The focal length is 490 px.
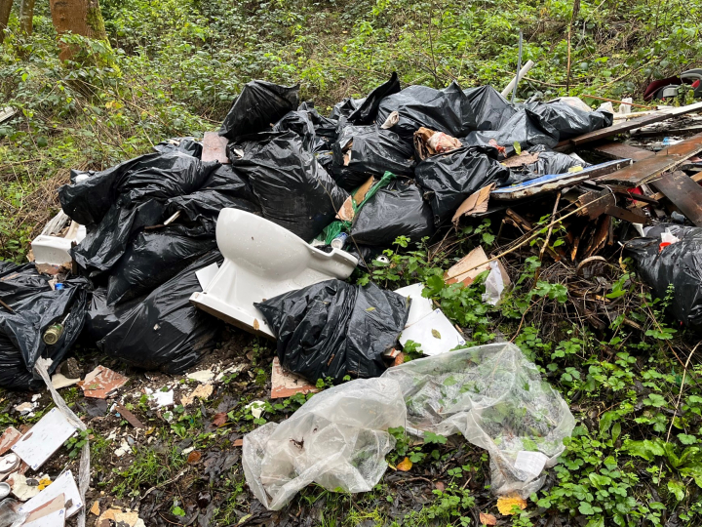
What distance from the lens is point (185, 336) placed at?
8.29 ft

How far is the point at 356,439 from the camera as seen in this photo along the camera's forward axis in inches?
72.9

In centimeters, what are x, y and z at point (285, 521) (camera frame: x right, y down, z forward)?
(-24, 96, 182)

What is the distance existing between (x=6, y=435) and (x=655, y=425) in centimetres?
287

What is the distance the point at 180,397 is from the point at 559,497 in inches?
68.8

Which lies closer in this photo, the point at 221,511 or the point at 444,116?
the point at 221,511

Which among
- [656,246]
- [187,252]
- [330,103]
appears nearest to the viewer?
[656,246]

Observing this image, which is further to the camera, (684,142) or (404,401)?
(684,142)

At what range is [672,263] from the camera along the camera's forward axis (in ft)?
6.87

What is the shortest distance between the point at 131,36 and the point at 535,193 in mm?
6545

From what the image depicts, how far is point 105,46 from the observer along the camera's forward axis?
179 inches

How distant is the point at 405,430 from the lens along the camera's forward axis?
6.38 feet

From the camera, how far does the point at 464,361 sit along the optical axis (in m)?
2.11

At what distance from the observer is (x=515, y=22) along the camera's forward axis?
18.0ft

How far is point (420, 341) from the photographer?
2.35m

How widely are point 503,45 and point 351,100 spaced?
7.94 ft

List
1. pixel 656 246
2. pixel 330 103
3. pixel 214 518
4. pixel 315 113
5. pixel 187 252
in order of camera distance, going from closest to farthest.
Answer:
pixel 214 518 < pixel 656 246 < pixel 187 252 < pixel 315 113 < pixel 330 103

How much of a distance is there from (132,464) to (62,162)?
125 inches

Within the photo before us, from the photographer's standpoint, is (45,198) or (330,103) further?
(330,103)

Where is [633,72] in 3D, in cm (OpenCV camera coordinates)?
(268, -181, 452)

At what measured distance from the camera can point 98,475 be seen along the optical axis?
213cm

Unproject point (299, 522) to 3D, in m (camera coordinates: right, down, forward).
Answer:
(-0.19, 0.96, 1.81)

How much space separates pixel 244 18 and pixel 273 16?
612 mm
